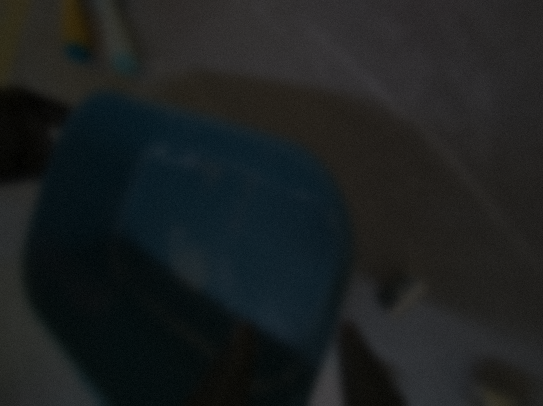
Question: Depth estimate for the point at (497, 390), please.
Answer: Roughly 0.104 meters.

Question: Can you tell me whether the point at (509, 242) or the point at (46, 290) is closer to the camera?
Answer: The point at (509, 242).

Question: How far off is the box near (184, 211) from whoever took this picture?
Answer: Roughly 0.213 meters.

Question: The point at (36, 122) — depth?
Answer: Roughly 0.192 meters.

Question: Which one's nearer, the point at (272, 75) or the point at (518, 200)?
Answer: The point at (518, 200).

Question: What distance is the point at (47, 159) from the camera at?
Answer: Roughly 0.198 meters.

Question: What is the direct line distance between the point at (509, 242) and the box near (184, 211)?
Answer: Roughly 0.230 meters.

